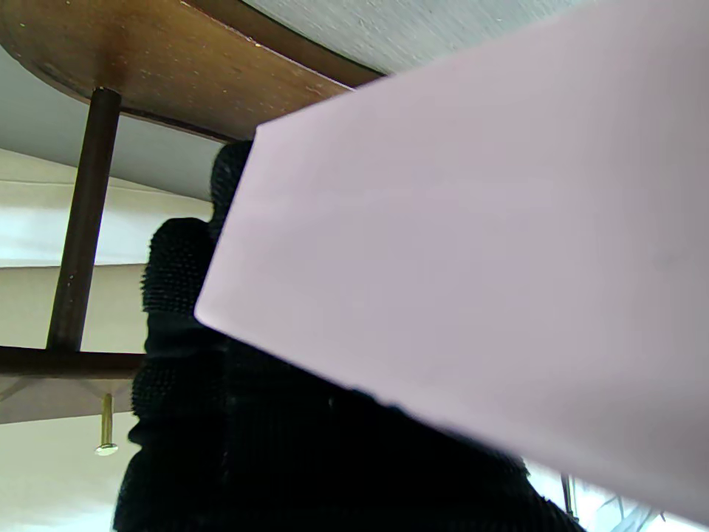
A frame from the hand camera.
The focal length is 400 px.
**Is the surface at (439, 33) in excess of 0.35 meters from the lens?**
no

